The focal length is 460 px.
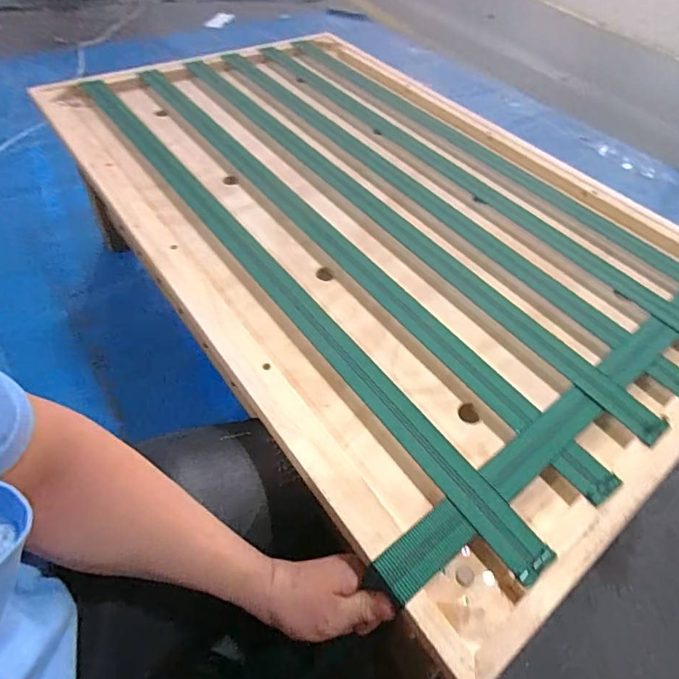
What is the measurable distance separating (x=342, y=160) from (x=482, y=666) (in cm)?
80.7

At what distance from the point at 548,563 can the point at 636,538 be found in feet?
1.611

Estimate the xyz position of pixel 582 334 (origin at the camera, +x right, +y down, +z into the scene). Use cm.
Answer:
(33.0, -0.8, 59.7)

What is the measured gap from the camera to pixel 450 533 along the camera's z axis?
0.438 m

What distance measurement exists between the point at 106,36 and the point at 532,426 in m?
2.601

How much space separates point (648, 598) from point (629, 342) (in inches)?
18.39

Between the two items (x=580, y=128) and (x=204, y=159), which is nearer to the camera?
(x=204, y=159)

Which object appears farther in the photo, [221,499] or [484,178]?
[484,178]

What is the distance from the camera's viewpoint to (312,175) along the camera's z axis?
0.851 metres

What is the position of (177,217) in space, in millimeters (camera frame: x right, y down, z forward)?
(-250, -194, 750)

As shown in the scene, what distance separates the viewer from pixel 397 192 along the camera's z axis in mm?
813

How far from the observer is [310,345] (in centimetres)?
58.9

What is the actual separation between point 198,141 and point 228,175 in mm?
158

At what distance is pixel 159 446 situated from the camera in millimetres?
544

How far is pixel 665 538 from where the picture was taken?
75.7 cm

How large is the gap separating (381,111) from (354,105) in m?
0.066

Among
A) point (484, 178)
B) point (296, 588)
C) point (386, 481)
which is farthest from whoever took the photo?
point (484, 178)

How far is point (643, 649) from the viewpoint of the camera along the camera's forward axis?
0.702 m

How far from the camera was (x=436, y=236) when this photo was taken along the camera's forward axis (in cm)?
75.1

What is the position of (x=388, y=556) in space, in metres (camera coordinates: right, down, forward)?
(0.047, 0.194, 0.421)

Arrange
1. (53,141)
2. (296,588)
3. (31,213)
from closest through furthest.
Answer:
(296,588), (31,213), (53,141)

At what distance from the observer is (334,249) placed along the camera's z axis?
704 mm

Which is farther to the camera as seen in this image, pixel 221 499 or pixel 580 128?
pixel 580 128
